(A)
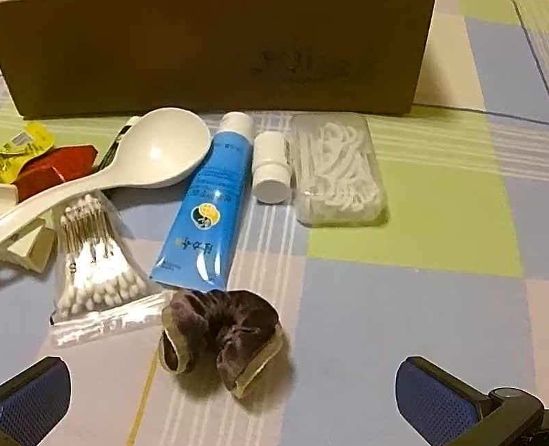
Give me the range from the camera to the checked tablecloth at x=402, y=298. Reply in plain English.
31.1 cm or so.
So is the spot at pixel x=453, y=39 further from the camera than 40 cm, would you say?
Yep
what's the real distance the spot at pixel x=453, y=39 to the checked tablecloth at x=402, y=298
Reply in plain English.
It comes to 32.5 cm.
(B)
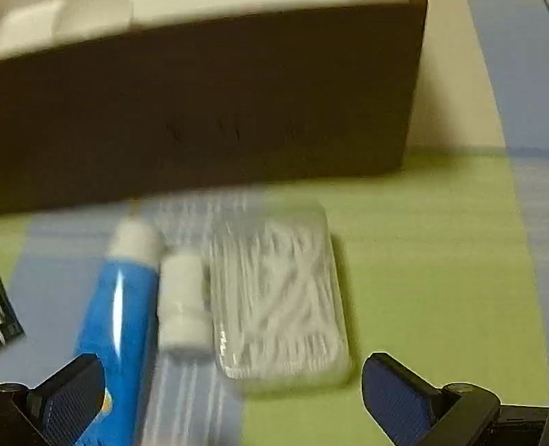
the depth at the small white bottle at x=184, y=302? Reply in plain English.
The camera is 23.5 cm from the small white bottle at x=184, y=302.
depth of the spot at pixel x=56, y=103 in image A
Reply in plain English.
It's 40.6 cm away.
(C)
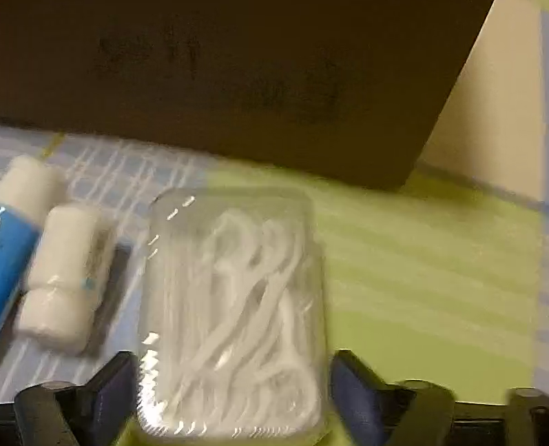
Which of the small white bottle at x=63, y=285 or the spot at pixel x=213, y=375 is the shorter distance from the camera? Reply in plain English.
Pretty sure it's the spot at pixel x=213, y=375.
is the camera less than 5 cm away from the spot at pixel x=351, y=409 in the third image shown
Nope
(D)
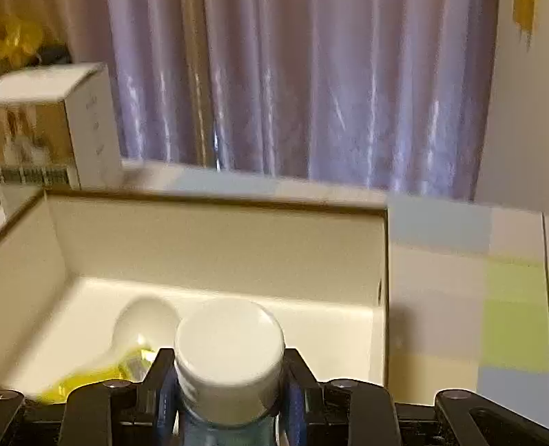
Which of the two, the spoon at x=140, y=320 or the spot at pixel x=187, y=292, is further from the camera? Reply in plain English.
Farther: the spot at pixel x=187, y=292
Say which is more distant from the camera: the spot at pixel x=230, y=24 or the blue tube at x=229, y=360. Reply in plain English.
The spot at pixel x=230, y=24, I'd say.
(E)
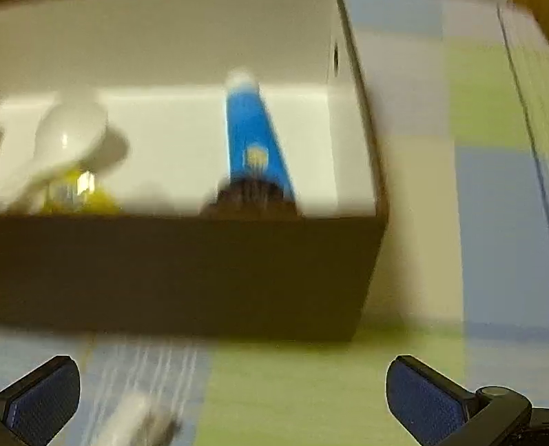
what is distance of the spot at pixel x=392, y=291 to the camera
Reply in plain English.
It's 31.9 cm away.
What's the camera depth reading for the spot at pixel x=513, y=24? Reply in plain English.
It's 54.8 cm away.
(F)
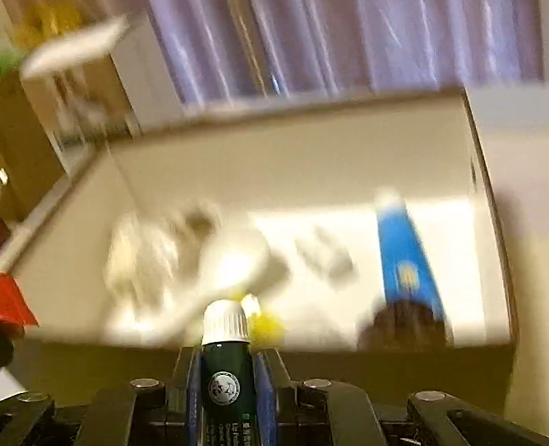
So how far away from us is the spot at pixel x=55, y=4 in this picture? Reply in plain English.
I'd say 171.6 cm.
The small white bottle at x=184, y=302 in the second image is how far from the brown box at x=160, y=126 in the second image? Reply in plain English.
Around 8.6 cm, point to point.
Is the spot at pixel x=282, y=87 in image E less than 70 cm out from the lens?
Yep
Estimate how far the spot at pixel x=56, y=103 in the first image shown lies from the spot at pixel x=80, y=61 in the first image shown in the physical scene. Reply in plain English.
They're about 5.4 cm apart.
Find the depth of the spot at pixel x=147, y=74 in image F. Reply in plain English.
It's roughly 61.3 cm from the lens.
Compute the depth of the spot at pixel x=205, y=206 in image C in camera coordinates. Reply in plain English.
I'd say 15.8 cm.
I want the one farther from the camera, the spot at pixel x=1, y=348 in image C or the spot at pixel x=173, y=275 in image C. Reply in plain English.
That would be the spot at pixel x=1, y=348 in image C.
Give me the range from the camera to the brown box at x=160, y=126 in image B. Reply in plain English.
Maybe 24.5 cm.
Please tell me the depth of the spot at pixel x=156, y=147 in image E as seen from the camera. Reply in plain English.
It's roughly 39.8 cm from the lens.
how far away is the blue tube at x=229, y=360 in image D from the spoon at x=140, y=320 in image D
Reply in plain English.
Best guess: 37.0 cm.
